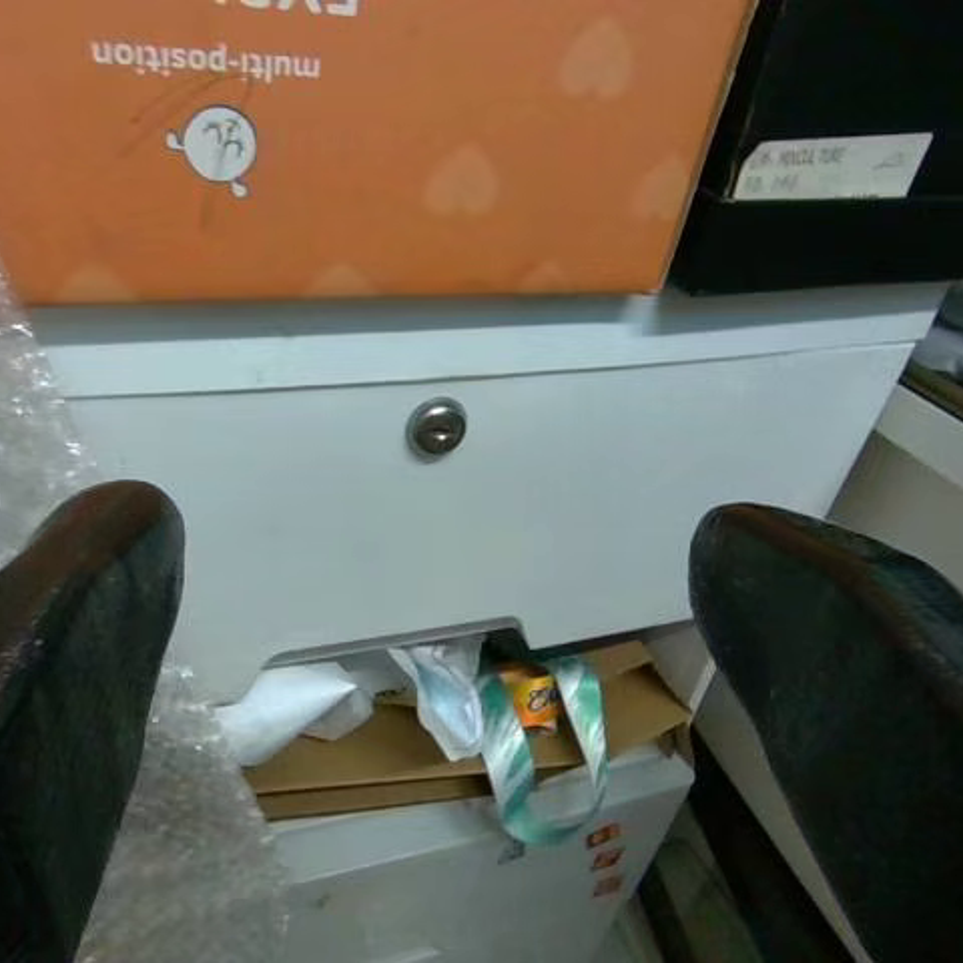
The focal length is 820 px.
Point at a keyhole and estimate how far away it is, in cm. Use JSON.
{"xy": [440, 426], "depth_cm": 28.9}
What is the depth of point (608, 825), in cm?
50.4
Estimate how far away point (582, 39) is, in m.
0.213
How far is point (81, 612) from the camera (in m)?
0.069
